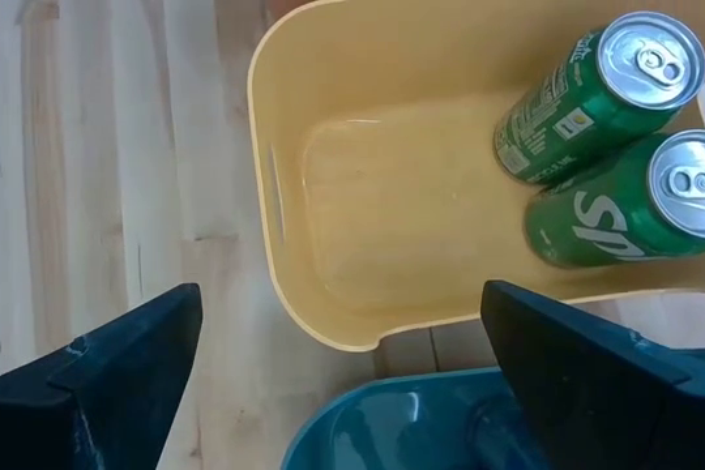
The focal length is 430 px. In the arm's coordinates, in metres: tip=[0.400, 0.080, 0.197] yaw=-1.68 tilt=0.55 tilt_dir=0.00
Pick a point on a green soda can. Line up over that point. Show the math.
Green soda can: at (609, 216)
Where the gripper would land: (343, 308)
Offset right in the picture ≈ 0.141 m
Offset up in the picture ≈ 0.048 m
Picture right, in the arm's axes = (cos(yaw), sin(yaw)) = (cos(-1.68), sin(-1.68)) = (-0.109, -0.994)
Picture up, in the arm's axes = (-sin(yaw), cos(yaw)) = (0.994, -0.109)
Move = offset right × picture right + offset up × picture up = 0.141 × (-0.109, -0.994) + 0.048 × (0.994, -0.109) = (0.032, -0.145) m
Goal = tip + move = (0.400, 0.080) + (0.032, -0.145) = (0.432, -0.065) m
Distance to move = √(0.032² + (-0.145)²) = 0.148 m
Lined up to begin with (within 0.02 m)? 0.148 ≥ 0.02, so no
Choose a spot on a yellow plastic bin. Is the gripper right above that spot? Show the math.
Yellow plastic bin: at (419, 222)
Where the gripper would land: (343, 308)
Offset right in the picture ≈ 0.058 m
Offset up in the picture ≈ 0.064 m
Picture right, in the arm's axes = (cos(yaw), sin(yaw)) = (cos(-1.68), sin(-1.68)) = (-0.109, -0.994)
Picture up, in the arm's axes = (-sin(yaw), cos(yaw)) = (0.994, -0.109)
Move = offset right × picture right + offset up × picture up = 0.058 × (-0.109, -0.994) + 0.064 × (0.994, -0.109) = (0.057, -0.065) m
Goal = tip + move = (0.400, 0.080) + (0.057, -0.065) = (0.457, 0.015) m
Distance to move = √(0.057² + (-0.065)²) = 0.086 m
Lined up (within 0.02 m)? 0.086 ≥ 0.02, so no
